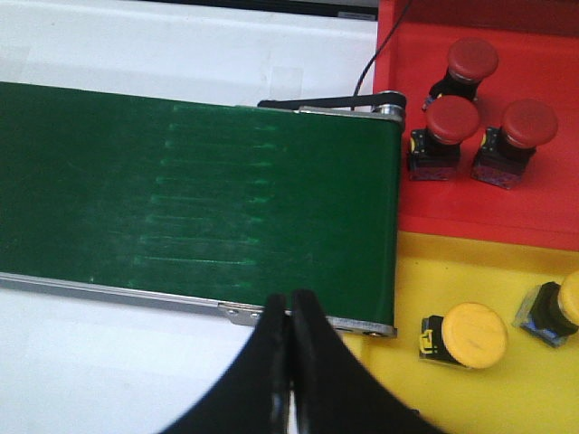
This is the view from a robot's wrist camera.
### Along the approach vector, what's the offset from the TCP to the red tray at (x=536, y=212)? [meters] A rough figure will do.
0.25

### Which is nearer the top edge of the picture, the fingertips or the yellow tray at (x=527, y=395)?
the fingertips

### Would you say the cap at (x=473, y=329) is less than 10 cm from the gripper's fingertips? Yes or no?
no

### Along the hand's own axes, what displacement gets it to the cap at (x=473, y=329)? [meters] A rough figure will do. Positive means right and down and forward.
0.11, 0.09, 0.13

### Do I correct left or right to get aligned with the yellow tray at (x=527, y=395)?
right

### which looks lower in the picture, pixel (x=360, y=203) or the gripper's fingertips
the gripper's fingertips

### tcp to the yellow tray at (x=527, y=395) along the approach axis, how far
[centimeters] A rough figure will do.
15

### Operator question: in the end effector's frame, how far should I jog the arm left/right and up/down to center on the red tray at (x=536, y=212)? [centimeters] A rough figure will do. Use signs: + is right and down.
20, 6

